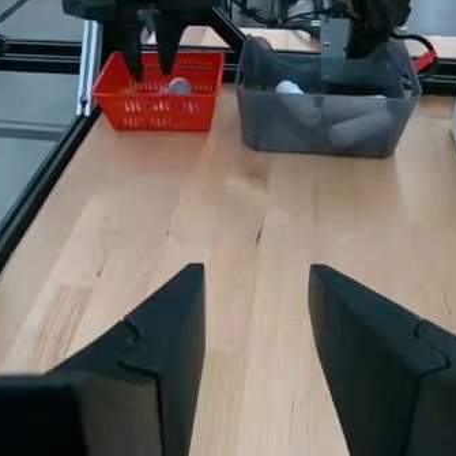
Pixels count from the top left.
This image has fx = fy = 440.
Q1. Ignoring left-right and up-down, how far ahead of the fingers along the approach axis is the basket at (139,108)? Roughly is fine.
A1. approx. 43 centimeters

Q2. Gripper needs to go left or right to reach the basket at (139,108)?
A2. left

